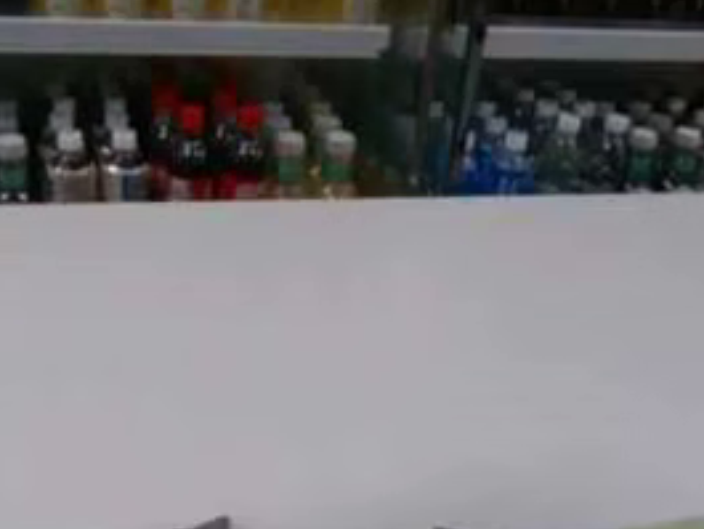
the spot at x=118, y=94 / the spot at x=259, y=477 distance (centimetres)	108
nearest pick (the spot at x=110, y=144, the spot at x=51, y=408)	spot at x=51, y=408
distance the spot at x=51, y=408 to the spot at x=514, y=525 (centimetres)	15
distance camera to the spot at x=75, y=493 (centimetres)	24
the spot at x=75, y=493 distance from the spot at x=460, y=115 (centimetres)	97
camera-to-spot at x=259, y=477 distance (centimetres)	26
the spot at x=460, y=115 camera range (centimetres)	115
